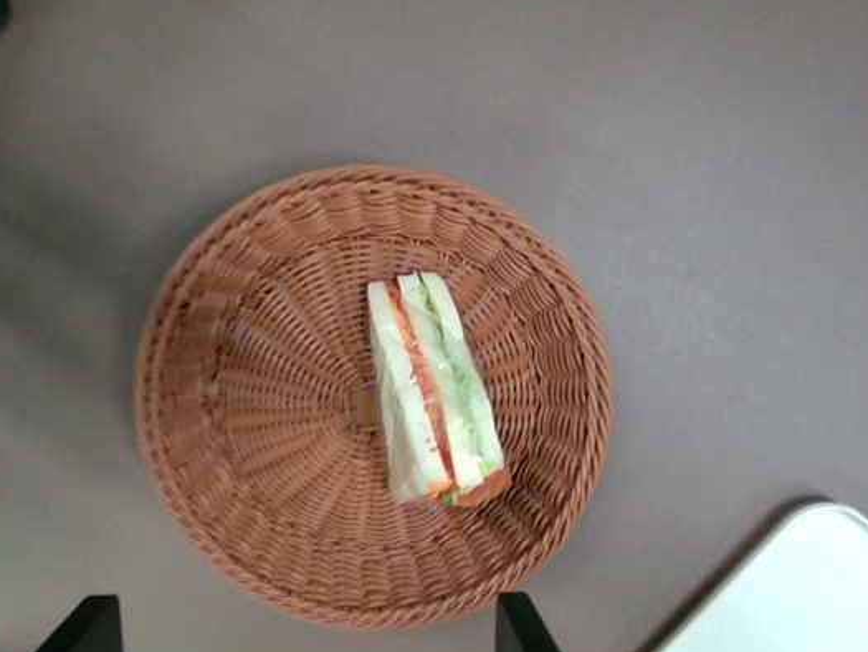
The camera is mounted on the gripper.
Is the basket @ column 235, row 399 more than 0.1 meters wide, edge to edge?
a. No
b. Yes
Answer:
b
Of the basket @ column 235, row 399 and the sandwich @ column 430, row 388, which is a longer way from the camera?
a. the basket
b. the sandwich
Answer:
a
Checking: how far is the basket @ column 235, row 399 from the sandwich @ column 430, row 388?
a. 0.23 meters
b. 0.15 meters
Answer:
b
